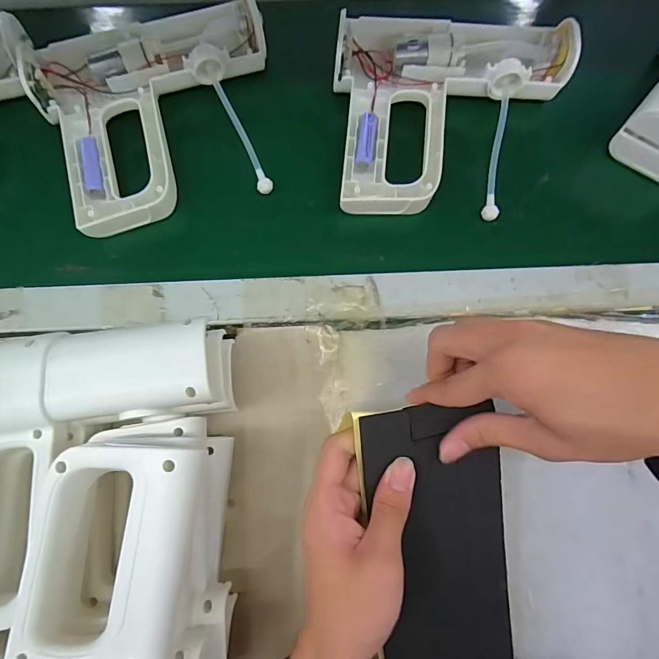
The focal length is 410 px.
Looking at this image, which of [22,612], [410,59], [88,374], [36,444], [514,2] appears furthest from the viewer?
[514,2]

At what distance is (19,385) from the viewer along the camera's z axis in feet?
0.828

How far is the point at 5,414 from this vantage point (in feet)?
0.827

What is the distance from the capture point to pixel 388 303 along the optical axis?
36.7cm

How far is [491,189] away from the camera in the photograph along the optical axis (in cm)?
38.9

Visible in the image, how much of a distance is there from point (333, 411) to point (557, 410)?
176 millimetres

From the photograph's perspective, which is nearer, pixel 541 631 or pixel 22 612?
pixel 22 612

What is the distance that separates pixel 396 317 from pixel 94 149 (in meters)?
0.308

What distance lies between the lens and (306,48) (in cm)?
42.9

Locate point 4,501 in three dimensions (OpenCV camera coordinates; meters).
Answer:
(-0.228, 0.121, 0.270)

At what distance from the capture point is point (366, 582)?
0.722 ft

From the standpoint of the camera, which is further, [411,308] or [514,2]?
[514,2]

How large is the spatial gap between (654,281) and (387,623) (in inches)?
14.51

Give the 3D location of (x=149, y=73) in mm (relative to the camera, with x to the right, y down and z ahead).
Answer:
(-168, -235, 391)

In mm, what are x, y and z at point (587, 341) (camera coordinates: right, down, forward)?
(130, 7, 216)

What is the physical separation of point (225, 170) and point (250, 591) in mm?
368

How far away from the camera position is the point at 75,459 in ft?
0.740

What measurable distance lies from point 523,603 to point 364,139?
1.326 ft

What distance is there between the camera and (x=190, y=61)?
0.382 m

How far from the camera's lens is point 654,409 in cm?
19.3

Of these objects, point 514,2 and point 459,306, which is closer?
point 459,306

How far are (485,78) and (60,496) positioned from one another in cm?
47.0

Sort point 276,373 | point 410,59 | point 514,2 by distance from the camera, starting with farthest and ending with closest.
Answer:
point 514,2, point 410,59, point 276,373
